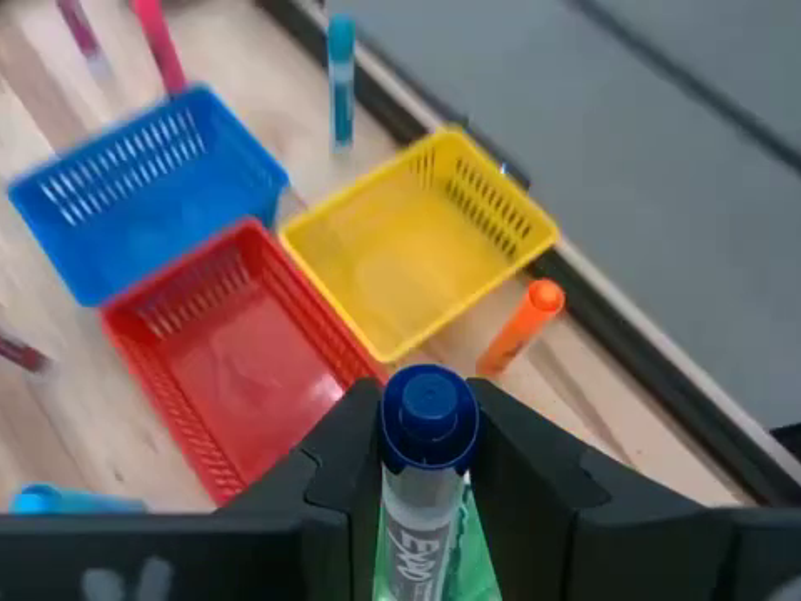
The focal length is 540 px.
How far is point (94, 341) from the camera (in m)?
0.370
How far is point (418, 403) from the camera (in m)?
0.090
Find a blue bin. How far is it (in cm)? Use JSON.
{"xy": [129, 199], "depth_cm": 40.9}
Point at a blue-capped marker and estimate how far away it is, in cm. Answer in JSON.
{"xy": [429, 411], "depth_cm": 8.8}
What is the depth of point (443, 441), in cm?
8.9
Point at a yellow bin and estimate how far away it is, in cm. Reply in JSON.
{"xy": [419, 239], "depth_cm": 40.9}
